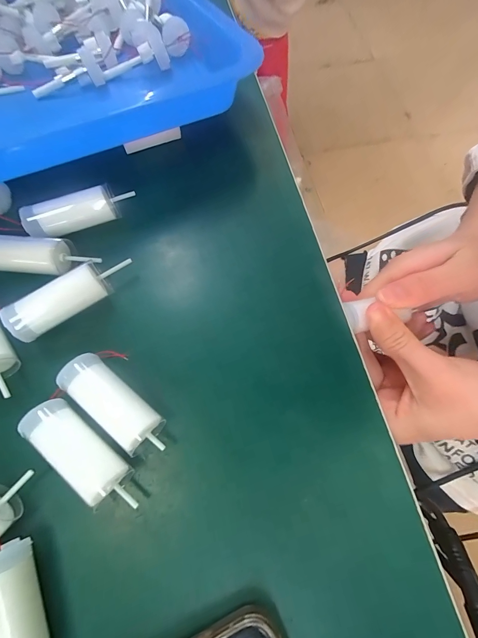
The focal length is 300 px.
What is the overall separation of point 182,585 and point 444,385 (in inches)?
6.38

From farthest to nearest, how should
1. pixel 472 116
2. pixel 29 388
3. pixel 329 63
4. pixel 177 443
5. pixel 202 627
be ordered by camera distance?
pixel 472 116 → pixel 329 63 → pixel 177 443 → pixel 29 388 → pixel 202 627

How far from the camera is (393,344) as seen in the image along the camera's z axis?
172 mm

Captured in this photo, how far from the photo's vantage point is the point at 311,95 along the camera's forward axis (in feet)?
5.097

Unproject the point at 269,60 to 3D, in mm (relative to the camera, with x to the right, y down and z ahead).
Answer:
(90, -765, 874)

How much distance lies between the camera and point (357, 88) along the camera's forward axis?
170.3 centimetres

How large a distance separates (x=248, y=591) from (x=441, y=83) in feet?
8.602

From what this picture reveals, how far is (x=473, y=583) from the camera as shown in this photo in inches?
5.72

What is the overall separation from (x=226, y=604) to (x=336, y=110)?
2.134 meters

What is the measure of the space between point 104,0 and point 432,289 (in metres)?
0.306

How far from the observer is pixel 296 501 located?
165 mm

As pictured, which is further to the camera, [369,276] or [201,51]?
[369,276]

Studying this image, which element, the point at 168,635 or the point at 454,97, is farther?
the point at 454,97

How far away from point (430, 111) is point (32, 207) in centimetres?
247.3

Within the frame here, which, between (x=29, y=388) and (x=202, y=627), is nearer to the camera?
(x=202, y=627)

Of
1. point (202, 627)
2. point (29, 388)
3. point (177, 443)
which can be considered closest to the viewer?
point (202, 627)

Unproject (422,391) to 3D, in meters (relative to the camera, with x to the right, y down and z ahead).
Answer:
(0.105, 0.042, 0.169)

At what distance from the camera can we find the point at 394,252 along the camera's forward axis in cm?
35.4

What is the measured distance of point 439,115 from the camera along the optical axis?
6.083ft

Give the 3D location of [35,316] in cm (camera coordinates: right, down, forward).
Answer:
(-10.5, -0.1, 15.2)

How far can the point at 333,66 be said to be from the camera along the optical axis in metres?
1.530

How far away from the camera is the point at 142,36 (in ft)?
0.686

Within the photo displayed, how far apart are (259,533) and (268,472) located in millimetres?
33
